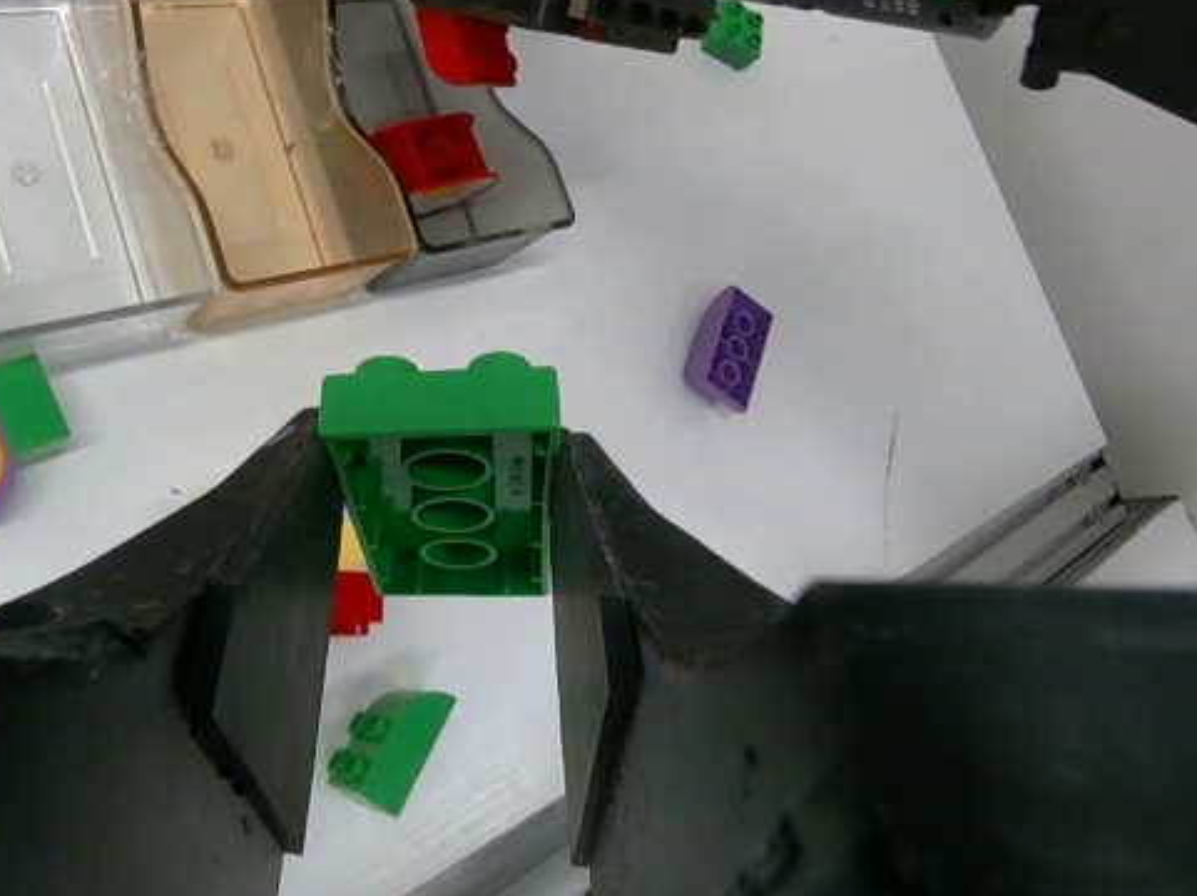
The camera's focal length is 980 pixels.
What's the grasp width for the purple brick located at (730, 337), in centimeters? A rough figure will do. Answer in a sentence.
Edge to edge, the purple brick located at (730, 337) spans 4 cm.
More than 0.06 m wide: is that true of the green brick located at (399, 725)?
no
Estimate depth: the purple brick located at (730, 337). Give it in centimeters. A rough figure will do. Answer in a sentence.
From where the picture was taken, the purple brick located at (730, 337) is about 51 cm away.
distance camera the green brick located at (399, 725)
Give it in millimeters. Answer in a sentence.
The green brick located at (399, 725) lies at roughly 361 mm from the camera.
